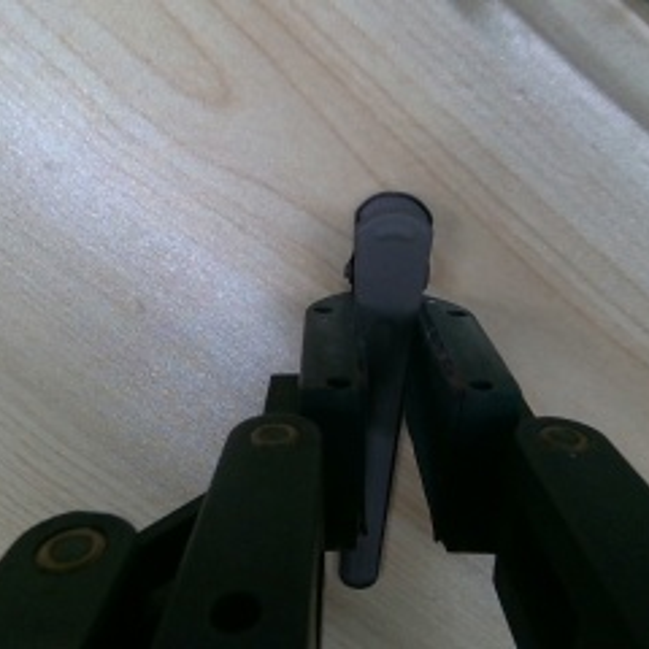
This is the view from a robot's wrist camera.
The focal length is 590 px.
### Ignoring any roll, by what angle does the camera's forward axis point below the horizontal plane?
76°

